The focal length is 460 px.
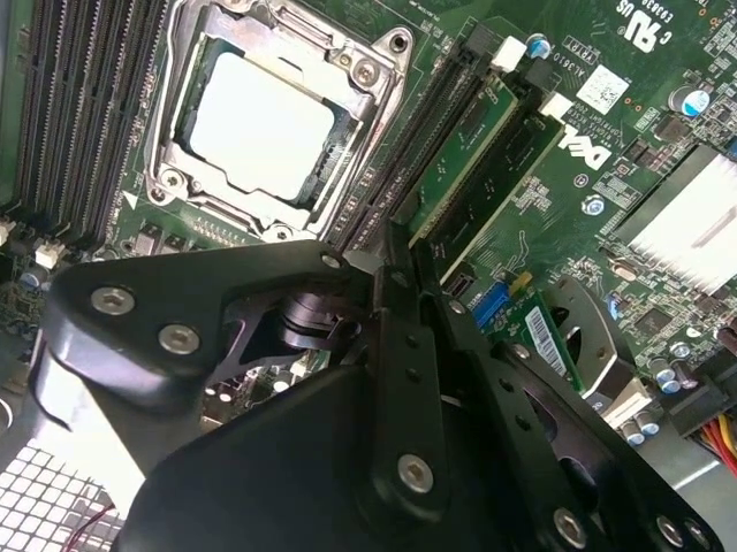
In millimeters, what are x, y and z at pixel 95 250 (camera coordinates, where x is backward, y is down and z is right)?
(-194, -10, -117)

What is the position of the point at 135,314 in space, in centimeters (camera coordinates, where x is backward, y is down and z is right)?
(-7.4, 0.7, -3.8)

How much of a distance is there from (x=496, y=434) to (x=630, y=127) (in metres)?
0.129

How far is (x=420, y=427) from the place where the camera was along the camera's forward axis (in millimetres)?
74

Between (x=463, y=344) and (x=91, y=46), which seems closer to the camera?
(x=463, y=344)

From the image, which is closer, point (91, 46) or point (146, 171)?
point (91, 46)

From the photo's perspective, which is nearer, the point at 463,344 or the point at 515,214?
the point at 463,344

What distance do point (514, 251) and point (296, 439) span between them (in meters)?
0.140

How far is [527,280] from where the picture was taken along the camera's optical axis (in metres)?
0.180

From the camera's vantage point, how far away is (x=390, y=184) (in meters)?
0.172

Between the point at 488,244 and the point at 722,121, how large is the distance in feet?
0.289

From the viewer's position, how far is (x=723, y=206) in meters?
0.158

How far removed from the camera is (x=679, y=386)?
0.207 meters

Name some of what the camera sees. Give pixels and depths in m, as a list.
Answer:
- CPU socket (270, 122): 0.158 m

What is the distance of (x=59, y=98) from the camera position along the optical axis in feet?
0.534

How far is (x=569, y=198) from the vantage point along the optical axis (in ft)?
0.564

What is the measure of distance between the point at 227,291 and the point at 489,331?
0.414ft

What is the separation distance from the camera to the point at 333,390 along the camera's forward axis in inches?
3.24
